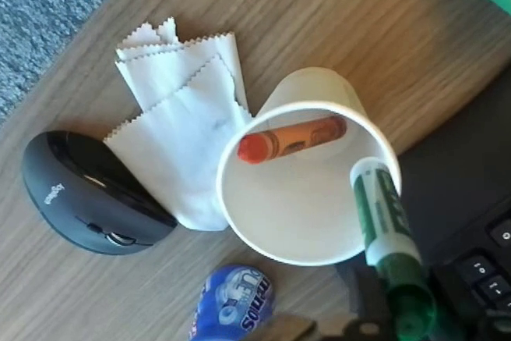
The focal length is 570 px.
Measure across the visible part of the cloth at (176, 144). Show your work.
Physical size ≈ 11.4 cm
Edge pixels: (168, 209), (189, 41)
Size in the image = √((189 − 168)² + (209 − 41)²) = 169 px
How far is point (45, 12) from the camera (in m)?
1.056
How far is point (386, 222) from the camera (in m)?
0.183
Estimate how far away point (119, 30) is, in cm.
34.1
